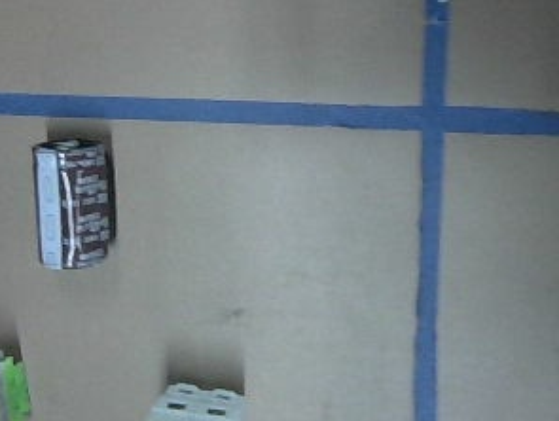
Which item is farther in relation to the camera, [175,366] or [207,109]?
[175,366]

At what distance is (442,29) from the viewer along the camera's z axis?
35.0 cm

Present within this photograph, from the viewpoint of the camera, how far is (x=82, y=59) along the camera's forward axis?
0.38m

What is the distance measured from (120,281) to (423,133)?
15.0 cm

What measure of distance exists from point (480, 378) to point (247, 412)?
10.5 centimetres

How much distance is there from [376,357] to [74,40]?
189 millimetres

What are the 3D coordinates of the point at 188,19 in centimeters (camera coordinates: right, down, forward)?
(-3.8, -8.0, 36.4)

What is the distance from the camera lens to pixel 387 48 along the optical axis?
0.35 metres

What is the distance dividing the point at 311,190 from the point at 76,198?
98mm

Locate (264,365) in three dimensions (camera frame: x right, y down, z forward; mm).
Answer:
(-7, 69, 397)

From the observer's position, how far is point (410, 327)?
382 mm

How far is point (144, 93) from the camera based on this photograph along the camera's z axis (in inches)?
14.75

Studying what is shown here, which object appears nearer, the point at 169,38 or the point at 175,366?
the point at 169,38

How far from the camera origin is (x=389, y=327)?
38.4cm

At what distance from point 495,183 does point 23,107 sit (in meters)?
0.21

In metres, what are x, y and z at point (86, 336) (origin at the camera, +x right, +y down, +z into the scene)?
(-0.088, 0.057, 0.407)

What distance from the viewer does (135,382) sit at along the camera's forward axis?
40.9cm

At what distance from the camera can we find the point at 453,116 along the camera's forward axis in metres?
0.36

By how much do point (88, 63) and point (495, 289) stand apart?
199 mm

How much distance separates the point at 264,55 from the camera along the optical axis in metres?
0.36
